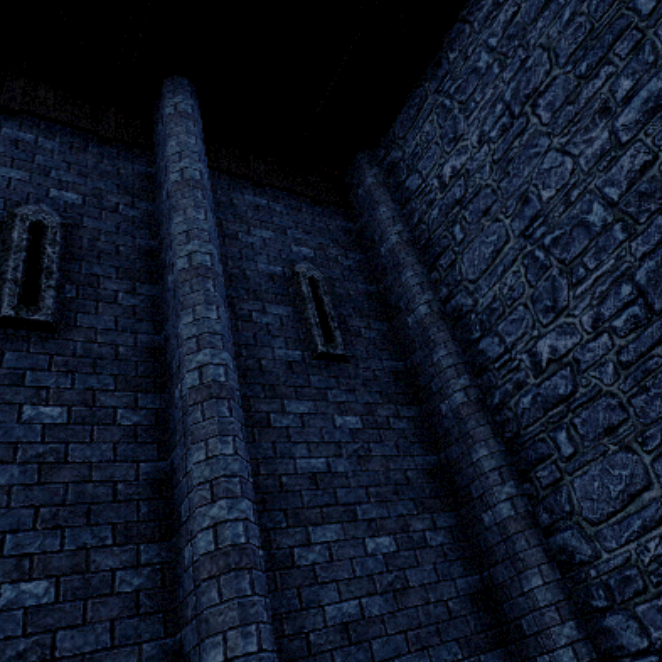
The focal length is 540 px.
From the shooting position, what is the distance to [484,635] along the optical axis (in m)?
5.72

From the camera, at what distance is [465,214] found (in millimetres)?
7653

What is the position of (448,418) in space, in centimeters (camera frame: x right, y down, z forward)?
(158, 114, 698)

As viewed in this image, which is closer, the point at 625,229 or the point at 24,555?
the point at 24,555

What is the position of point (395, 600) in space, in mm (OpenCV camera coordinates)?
(683, 2736, 5525)

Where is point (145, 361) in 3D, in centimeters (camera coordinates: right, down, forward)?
(-190, 31, 598)

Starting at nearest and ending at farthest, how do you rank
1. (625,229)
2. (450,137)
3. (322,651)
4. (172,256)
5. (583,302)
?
(322,651) → (625,229) → (583,302) → (172,256) → (450,137)

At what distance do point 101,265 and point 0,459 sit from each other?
8.13 ft

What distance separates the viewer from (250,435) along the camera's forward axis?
598 cm

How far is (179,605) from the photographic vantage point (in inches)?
180

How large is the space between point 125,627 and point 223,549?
3.19 feet

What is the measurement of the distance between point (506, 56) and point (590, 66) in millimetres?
1590

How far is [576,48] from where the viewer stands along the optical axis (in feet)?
20.4

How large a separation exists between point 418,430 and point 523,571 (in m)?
2.15

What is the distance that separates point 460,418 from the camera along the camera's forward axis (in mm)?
6810

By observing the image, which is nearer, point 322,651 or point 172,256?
point 322,651

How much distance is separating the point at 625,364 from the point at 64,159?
7187 millimetres

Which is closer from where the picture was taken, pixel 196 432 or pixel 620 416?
pixel 196 432

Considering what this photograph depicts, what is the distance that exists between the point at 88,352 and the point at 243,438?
1908 millimetres

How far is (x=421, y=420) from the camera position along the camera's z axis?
733 centimetres

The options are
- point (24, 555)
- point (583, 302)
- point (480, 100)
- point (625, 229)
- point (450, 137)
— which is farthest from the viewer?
point (450, 137)

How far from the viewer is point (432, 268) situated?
322 inches

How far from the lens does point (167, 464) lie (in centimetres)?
538
